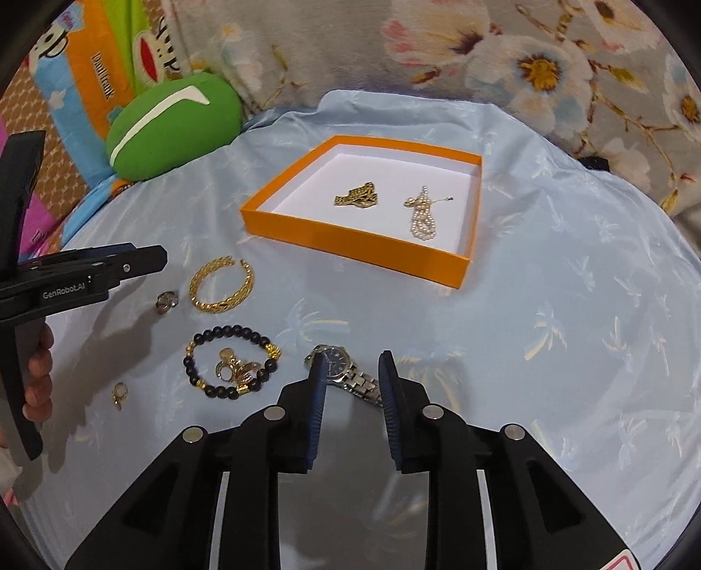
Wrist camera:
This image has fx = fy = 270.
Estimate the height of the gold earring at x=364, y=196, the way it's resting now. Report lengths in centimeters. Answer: About 1.9 cm.
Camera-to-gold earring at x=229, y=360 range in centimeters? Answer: About 16.0 cm.
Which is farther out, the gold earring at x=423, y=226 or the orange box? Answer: The orange box.
